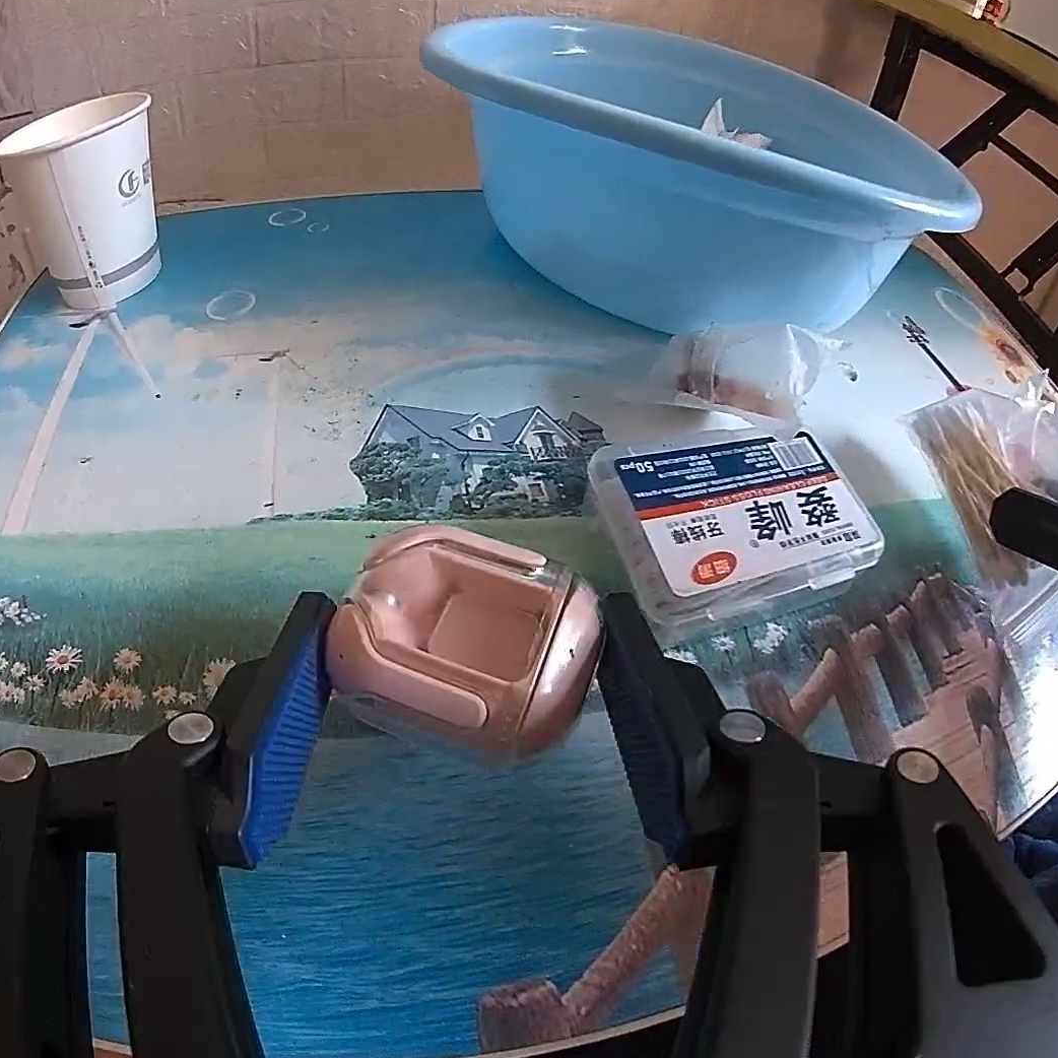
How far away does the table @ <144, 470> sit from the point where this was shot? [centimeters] 18.2 centimeters
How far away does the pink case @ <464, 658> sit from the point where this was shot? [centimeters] 10.0 centimeters
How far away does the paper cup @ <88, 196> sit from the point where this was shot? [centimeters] 20.5 centimeters
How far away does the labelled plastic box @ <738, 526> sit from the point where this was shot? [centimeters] 14.8 centimeters
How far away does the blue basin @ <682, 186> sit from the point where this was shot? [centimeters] 17.1 centimeters
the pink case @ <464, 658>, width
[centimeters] 4.5 centimeters
